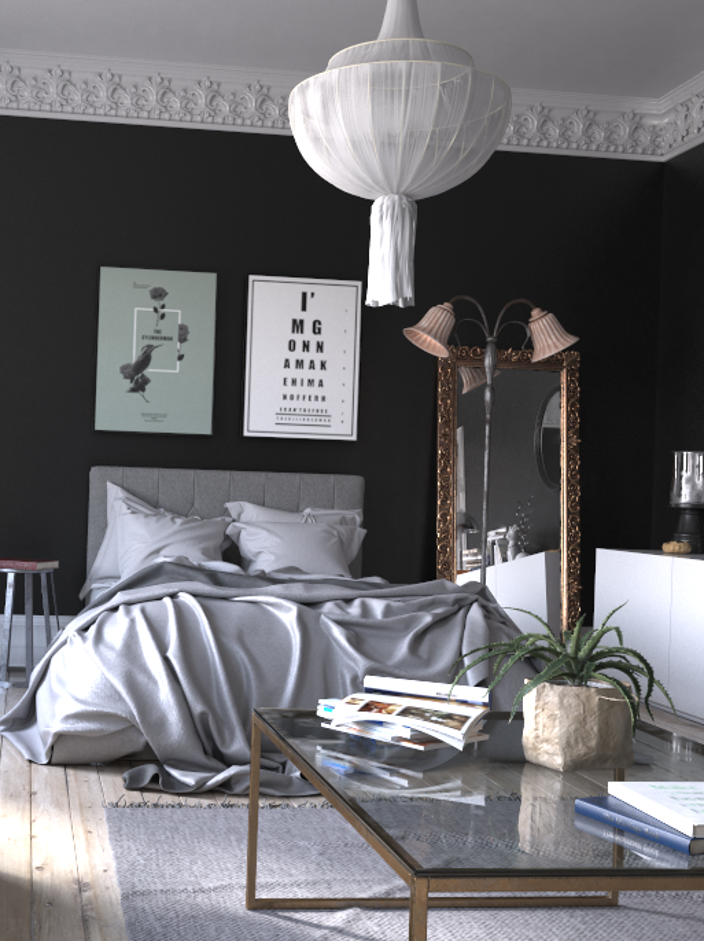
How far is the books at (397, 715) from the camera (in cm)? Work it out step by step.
Endpoints: (333, 708), (476, 723)
Physical span ≈ 35.9 cm
Span in the image = √((476 - 333)² + (723 - 708)²) = 144 px
Focal length ≈ 1220 px
Distance = focal length × physical span / span in the image = 1220 × 35.9 / 144 = 304.2 cm
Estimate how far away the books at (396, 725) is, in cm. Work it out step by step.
Endpoints: (316, 715), (474, 733)
Physical span ≈ 39.3 cm
Span in the image = √((474 - 316)² + (733 - 715)²) = 159 px
Distance = focal length × physical span / span in the image = 1220 × 39.3 / 159 = 301.5 cm
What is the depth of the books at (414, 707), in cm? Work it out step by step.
Endpoints: (319, 702), (479, 720)
Physical span ≈ 39.2 cm
Span in the image = √((479 - 319)² + (720 - 702)²) = 161 px
Distance = focal length × physical span / span in the image = 1220 × 39.2 / 161 = 297.0 cm
